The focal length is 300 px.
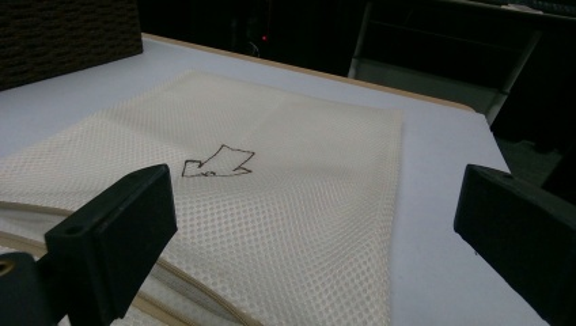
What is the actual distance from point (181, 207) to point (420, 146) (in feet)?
0.833

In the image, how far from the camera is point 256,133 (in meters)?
0.297

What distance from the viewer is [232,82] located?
15.56 inches

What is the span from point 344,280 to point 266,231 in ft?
0.171

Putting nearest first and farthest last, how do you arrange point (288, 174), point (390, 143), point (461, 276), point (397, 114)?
point (461, 276) → point (288, 174) → point (390, 143) → point (397, 114)

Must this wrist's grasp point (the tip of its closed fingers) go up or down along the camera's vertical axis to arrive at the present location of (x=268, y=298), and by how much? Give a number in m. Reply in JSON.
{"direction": "down", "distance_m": 0.061}

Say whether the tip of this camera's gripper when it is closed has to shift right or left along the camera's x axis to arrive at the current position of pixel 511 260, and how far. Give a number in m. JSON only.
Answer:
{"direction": "right", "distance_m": 0.049}

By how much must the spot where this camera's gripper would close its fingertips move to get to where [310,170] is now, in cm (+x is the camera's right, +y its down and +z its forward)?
(1.0, 0.0, 13.2)

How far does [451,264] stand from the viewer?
0.191 meters

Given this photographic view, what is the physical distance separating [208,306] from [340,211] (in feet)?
0.349

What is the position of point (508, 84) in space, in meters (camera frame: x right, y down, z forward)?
(0.993, -0.350, 1.314)

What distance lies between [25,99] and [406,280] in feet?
1.334

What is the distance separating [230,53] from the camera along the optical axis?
540 mm

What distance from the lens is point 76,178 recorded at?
0.722 ft

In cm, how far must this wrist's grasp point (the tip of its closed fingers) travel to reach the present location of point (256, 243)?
7.6

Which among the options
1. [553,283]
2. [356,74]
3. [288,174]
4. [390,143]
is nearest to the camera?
[553,283]

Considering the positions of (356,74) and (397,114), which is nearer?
(397,114)

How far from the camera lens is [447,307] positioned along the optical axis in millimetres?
165

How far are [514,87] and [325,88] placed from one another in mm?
1506

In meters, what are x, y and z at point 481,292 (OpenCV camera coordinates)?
(0.116, 0.078, 0.175)

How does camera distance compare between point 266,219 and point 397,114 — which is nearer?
point 266,219

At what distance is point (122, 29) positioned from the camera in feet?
1.421

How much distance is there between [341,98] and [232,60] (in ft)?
0.679

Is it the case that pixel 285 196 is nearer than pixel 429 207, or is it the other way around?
pixel 285 196

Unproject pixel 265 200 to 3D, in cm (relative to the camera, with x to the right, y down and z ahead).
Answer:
(-1.4, 2.5, 19.5)

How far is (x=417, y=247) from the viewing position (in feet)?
0.655

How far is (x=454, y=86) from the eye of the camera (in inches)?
55.63
